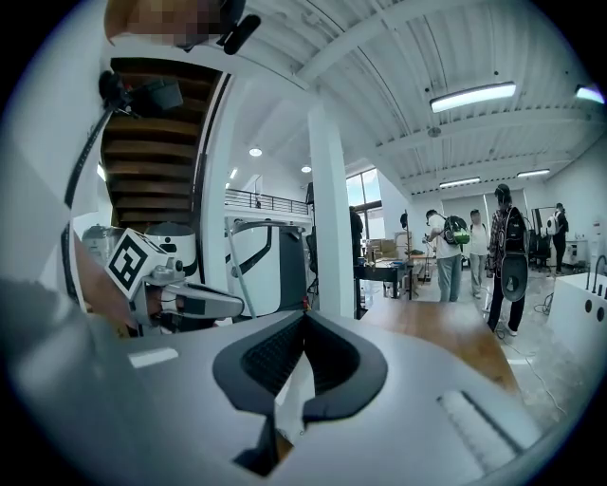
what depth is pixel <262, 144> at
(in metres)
4.691 meters.
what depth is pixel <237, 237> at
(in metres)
1.144 meters.
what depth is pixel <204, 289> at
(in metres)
0.185 meters.
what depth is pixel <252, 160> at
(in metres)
5.679 meters.
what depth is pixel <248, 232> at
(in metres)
1.138 meters.
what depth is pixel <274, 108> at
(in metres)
3.011 meters.
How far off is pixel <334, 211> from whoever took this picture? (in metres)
1.101 meters.
